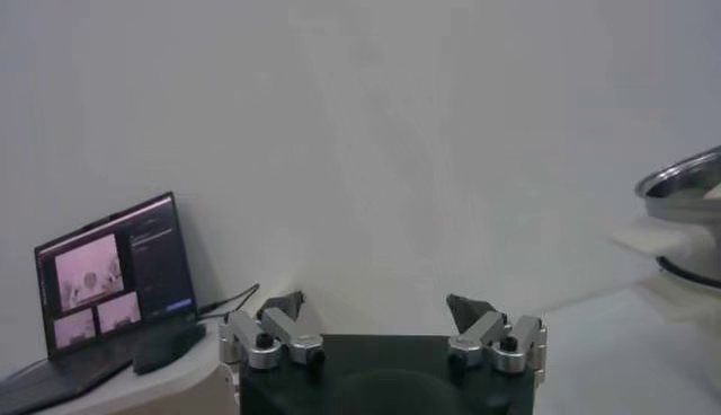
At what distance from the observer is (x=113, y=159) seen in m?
0.798

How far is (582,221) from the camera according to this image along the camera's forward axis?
0.638 meters

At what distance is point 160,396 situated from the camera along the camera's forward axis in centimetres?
40.5

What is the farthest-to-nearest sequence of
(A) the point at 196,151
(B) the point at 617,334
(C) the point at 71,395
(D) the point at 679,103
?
(A) the point at 196,151 → (D) the point at 679,103 → (B) the point at 617,334 → (C) the point at 71,395

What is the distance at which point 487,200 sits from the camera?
66.4 centimetres

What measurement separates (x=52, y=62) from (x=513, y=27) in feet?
3.132

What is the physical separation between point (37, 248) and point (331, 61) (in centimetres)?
79.2

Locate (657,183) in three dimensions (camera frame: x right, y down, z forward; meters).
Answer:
(0.328, -0.029, 0.407)

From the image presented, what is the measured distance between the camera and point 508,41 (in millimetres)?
634

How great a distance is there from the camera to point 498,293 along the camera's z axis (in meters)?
0.674

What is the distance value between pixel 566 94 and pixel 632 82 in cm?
10.3

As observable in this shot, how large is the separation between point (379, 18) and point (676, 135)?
538 mm

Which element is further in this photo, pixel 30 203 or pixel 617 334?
pixel 30 203

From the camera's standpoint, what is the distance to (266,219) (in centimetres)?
74.4

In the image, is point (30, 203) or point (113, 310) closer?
point (113, 310)

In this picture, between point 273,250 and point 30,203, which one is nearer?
point 273,250

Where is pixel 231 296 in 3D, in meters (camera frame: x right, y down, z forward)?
(-0.273, 0.181, 0.771)

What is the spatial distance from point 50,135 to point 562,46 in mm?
1064

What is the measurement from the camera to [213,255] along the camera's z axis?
30.43 inches

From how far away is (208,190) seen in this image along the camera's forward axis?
763mm

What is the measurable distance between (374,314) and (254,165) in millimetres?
377

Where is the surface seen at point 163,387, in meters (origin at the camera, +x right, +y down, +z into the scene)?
(-0.219, 0.196, 0.405)

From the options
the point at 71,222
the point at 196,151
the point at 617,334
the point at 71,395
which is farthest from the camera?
the point at 71,222
